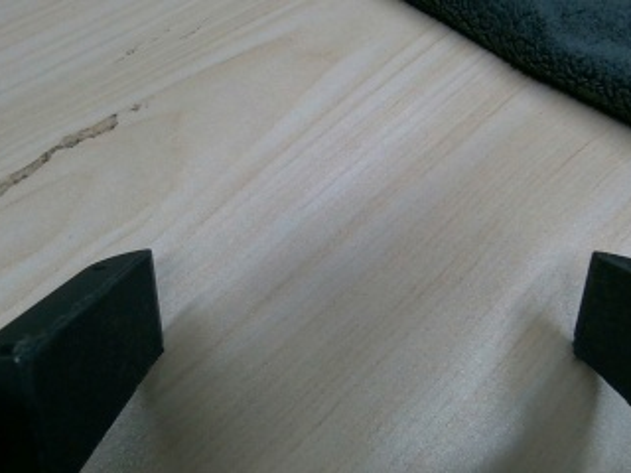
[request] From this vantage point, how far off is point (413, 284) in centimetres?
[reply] 10.4
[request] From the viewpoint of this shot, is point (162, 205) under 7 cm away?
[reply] no
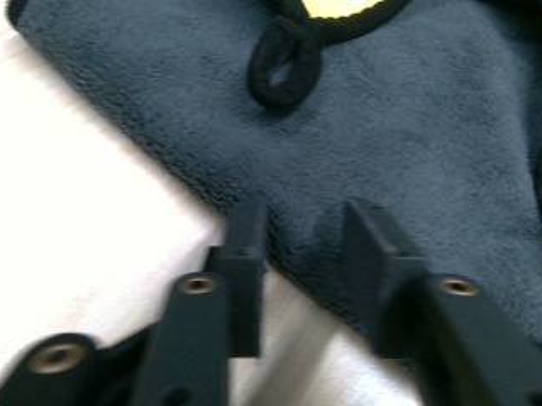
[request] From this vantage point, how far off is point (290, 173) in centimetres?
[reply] 11.2
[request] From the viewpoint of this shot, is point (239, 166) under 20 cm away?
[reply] yes
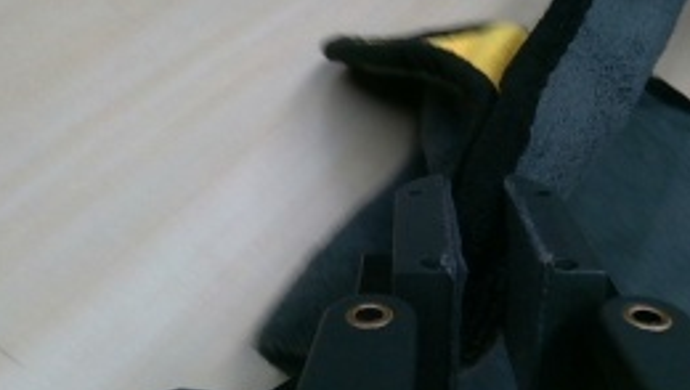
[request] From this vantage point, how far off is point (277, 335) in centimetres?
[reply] 17.7
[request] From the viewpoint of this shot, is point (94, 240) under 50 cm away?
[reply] yes
